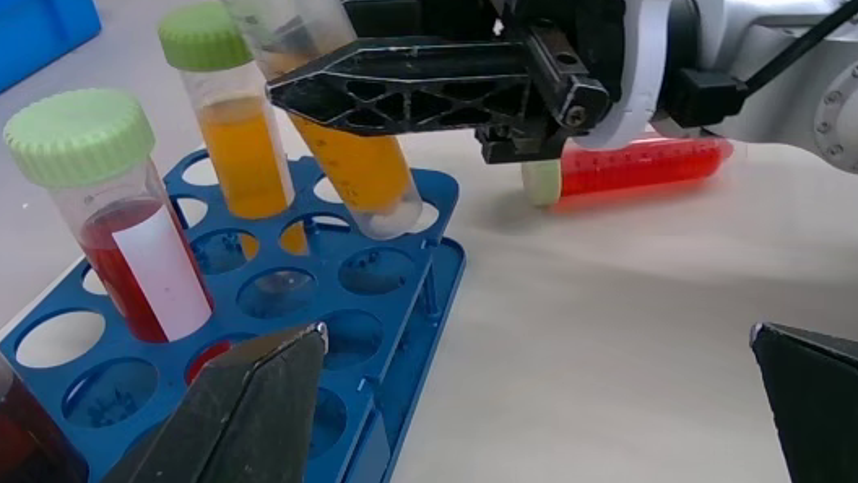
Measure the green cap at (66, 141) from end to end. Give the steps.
Actual span: about 3.3 cm
Opposite edges: (14, 158), (145, 117)
Span in pixels = sqrt((145 - 14)^2 + (158 - 117)^2) = 137 px
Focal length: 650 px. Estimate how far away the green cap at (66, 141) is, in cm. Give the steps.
Distance from the camera = focal length * actual span / span in pixels = 650 * 3.3 / 137 = 15.7 cm
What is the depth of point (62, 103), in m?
0.17
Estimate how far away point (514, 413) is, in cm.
24.1
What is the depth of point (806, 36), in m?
0.21
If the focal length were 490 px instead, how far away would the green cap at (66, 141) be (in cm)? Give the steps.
Distance from the camera = focal length * actual span / span in pixels = 490 * 3.3 / 137 = 11.8 cm
